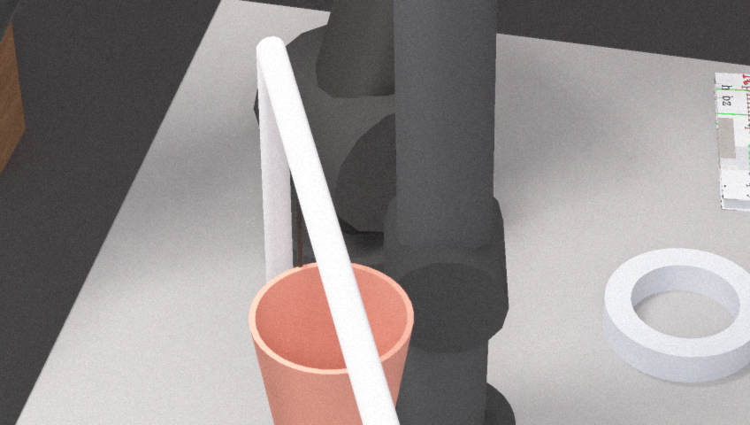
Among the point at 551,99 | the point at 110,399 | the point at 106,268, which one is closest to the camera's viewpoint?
the point at 110,399

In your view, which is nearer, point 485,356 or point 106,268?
point 485,356

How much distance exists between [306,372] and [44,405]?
1.657 feet

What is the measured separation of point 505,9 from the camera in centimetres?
344.2

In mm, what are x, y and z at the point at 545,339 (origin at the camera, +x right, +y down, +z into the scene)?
(119, 89, 1536)

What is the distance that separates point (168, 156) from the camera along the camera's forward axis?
1693 millimetres

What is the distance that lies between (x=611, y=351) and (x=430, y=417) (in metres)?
0.191

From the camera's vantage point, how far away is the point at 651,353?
149.7cm

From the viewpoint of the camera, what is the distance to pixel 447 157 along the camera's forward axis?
1.253m

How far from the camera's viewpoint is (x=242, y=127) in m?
1.721

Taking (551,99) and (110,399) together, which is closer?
(110,399)

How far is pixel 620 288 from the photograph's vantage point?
1541mm

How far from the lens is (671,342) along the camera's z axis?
149.9 cm

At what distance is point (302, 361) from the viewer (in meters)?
1.106

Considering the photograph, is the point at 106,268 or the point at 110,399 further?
the point at 106,268

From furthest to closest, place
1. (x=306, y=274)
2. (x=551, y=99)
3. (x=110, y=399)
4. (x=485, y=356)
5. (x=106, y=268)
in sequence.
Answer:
(x=551, y=99)
(x=106, y=268)
(x=110, y=399)
(x=485, y=356)
(x=306, y=274)

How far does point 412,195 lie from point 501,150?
1.396 ft

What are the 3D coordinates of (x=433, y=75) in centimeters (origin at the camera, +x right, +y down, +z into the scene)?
(3.3, -7.6, 121.6)

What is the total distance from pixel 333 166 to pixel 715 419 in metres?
0.308

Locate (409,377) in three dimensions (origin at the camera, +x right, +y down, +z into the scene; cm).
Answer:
(2.1, 10.4, 138.0)

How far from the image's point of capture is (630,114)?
1.733 meters

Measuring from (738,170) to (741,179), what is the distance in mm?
11

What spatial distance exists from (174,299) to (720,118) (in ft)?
1.498
